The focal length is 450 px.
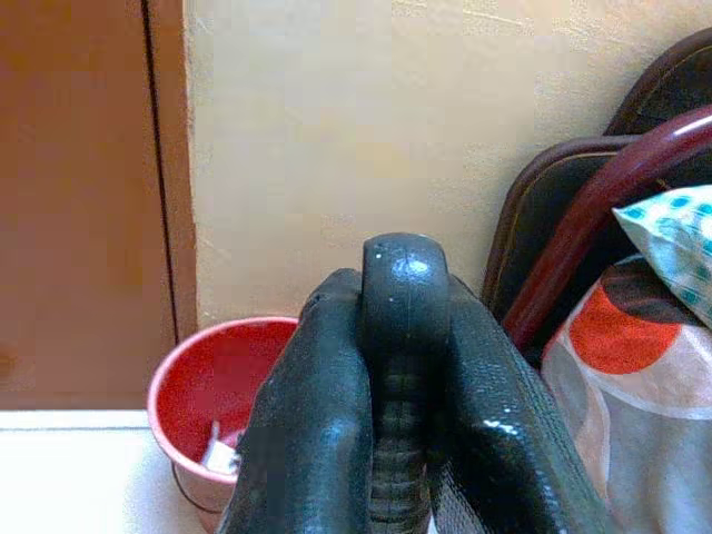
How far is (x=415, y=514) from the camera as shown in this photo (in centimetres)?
8.0

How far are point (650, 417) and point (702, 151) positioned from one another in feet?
0.94

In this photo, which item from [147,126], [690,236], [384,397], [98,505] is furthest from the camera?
[98,505]

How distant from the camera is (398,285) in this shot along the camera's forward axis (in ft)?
0.22

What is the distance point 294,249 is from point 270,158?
14.7 cm

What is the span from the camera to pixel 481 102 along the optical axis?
1.836 ft

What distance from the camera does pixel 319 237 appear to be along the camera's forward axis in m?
0.66

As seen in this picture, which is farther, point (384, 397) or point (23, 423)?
point (23, 423)

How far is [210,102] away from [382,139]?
212mm

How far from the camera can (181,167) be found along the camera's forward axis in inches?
22.71

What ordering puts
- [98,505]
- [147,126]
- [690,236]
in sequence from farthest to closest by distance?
[98,505] > [147,126] > [690,236]

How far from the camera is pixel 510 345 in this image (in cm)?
6.7

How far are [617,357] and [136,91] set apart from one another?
62.7 cm

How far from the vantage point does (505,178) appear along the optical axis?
0.63 metres

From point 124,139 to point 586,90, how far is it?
0.58 metres

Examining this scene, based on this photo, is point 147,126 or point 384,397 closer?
point 384,397

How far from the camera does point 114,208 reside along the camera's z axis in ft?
1.99

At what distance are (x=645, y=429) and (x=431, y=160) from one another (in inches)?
15.43

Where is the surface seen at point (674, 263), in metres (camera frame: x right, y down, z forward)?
(0.331, 0.001, 0.464)

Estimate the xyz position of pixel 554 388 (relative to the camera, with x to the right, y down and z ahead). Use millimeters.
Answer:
(263, 167, 592)

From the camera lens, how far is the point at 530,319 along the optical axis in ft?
1.97

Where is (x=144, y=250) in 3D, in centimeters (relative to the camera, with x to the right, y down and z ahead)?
(-30.6, -1.6, 65.1)
